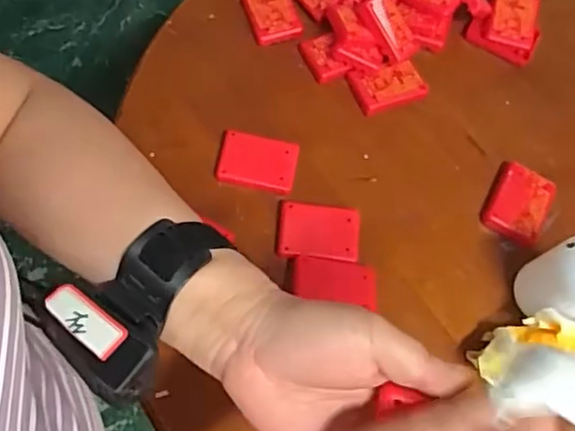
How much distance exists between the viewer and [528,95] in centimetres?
72.5

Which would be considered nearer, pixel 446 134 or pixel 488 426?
pixel 488 426

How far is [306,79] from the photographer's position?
0.687 m

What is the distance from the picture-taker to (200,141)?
0.627 meters

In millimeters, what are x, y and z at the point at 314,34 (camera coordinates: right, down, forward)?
(31, -216, 705)

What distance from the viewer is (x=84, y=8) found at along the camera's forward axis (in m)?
1.582

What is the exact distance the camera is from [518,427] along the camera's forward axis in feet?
0.886

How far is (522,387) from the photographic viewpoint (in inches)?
10.75

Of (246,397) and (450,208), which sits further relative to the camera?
(450,208)

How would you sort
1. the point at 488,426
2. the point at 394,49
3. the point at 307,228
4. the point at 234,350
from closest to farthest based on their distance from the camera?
the point at 488,426
the point at 234,350
the point at 307,228
the point at 394,49

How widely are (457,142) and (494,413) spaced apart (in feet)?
1.489

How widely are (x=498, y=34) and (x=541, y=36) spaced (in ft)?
0.233

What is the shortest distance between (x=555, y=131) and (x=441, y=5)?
0.196m

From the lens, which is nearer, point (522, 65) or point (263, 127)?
point (263, 127)

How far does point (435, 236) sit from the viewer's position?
0.639 meters

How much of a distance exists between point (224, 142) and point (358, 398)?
0.376 meters

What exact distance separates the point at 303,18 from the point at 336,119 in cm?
13.8

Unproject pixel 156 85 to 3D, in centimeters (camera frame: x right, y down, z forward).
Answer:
(-14.3, -14.2, 64.1)

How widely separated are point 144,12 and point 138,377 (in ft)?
4.858

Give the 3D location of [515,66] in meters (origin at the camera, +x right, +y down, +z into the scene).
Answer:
(0.274, -0.182, 0.733)

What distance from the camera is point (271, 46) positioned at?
2.277 ft

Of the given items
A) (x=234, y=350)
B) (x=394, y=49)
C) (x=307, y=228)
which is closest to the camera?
(x=234, y=350)

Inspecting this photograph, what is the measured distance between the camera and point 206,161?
624mm
